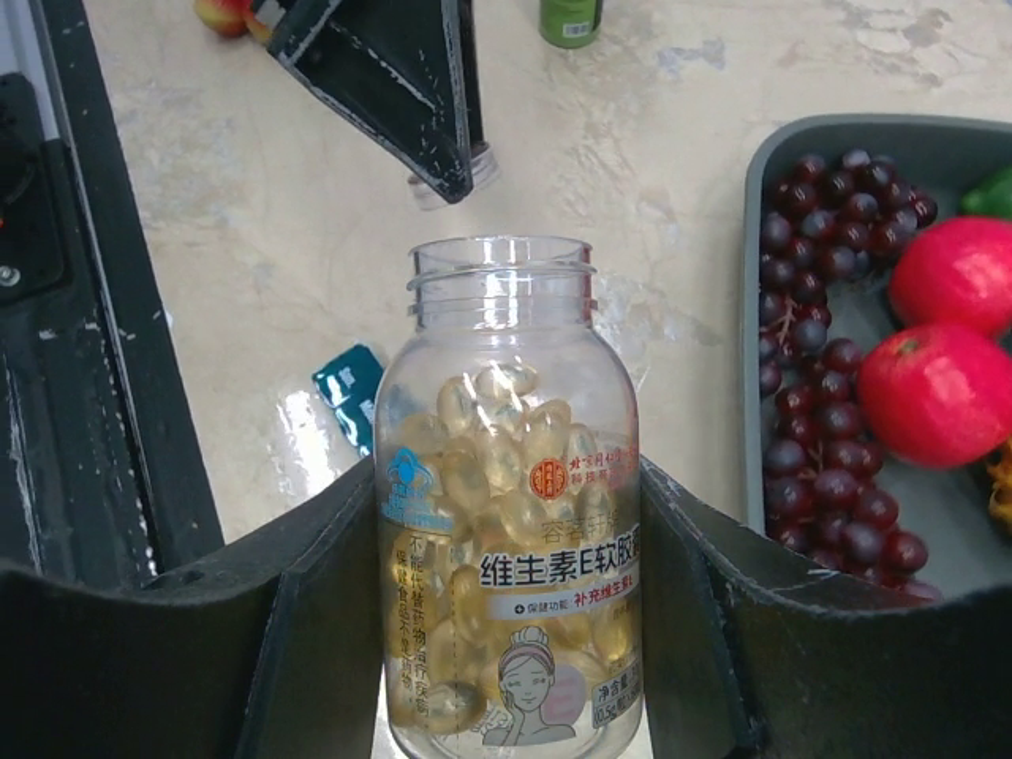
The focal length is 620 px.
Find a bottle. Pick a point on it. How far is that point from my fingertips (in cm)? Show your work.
Where the fingertips would meet: at (512, 464), depth: about 14.9 cm
Bottle: at (508, 422), depth: about 9.9 cm
Ahead = object depth - fingertip depth = 9.9 - 14.9 = -5.0 cm
Right of the fingertips: about 0.0 cm
Down from the fingertips: about -1.3 cm
Straight-line distance = sqrt(ahead^2 + right^2 + down^2) = sqrt((-5.0)^2 + 0.0^2 + (-1.3)^2) = 5.2 cm
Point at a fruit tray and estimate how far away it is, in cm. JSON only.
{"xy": [940, 154], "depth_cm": 40.3}
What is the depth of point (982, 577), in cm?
35.5
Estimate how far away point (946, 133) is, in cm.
39.0
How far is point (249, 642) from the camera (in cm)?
6.1
